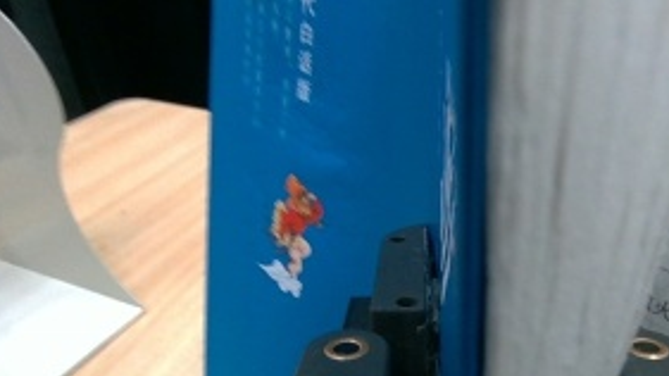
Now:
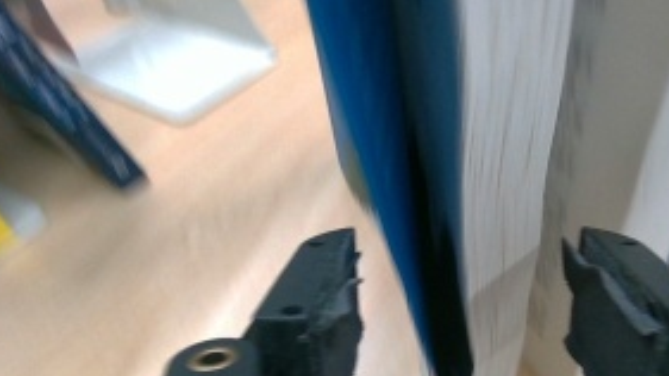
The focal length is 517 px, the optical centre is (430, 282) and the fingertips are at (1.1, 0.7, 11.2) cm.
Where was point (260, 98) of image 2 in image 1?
[119, 360]
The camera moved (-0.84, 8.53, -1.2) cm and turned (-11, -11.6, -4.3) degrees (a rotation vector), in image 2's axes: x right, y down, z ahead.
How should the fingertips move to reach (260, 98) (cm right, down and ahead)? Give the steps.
Same point in image 1: (119, 360)
Lens distortion: small
Corrected for the turn = (119, 360) rotated by (11, 11.6, 4.3) degrees = (248, 240)
Shift in y = 240 - 98 = 142 px
Pixels from centre = 240 - 282 = -42 px
Depth = (focal length * move down - pixels from centre * move ahead) / shift = (517 * 8.53 - (-42) * (-1.2)) / 142 = (4410.01 - 50.4) / 142 = 4359.61 / 142 = 30.7 cm
Right of the camera = (x - centre x) * depth / focal length = (260 - 430) * 30.7 / 517 = -10.1 cm
Down from the camera = (y - centre y) * depth / focal length = (98 - 282) * 30.7 / 517 = -10.9 cm
Offset = (right, down, depth) - fingertips = (-10.1, -10.9, 30.7) - (1.1, 0.7, 11.2) = (-11.2, -11.6, 19.5) cm
Would closing now pinch that exact spot? no
